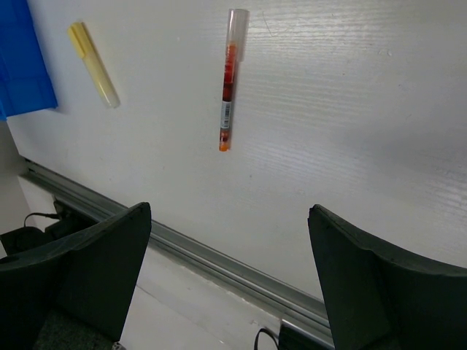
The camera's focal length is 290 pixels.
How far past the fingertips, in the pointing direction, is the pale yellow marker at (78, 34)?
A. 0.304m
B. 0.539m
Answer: A. 0.304m
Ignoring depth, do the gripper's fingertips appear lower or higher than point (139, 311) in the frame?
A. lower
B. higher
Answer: B. higher
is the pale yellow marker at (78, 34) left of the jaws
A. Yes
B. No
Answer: A. Yes
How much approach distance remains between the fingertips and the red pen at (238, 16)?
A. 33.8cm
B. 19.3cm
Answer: B. 19.3cm
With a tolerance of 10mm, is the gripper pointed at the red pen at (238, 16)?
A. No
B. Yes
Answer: A. No
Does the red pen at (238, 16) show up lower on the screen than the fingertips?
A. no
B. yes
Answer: A. no
